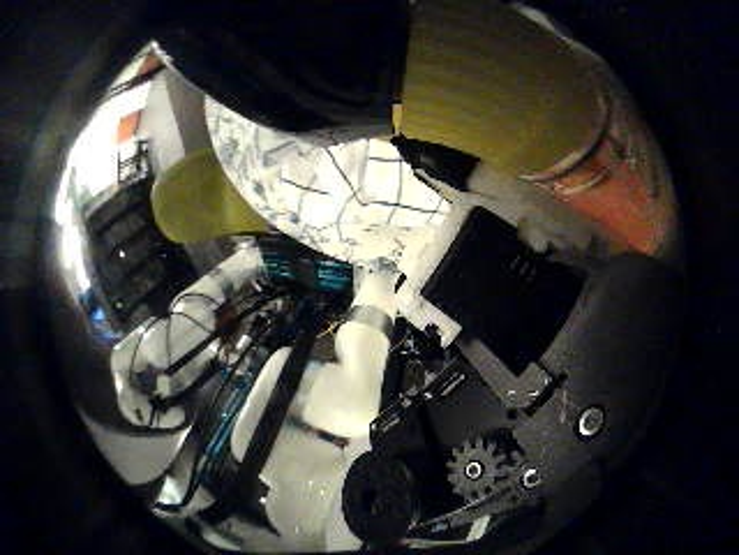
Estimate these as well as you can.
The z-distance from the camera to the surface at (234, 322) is 355 millimeters.
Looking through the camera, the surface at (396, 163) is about 172 millimeters away.
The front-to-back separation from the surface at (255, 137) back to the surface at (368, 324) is 122 millimeters.
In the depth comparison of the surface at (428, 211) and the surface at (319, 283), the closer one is the surface at (428, 211).
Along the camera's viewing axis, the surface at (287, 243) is 464 millimeters out.
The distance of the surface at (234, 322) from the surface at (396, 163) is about 468 millimeters.
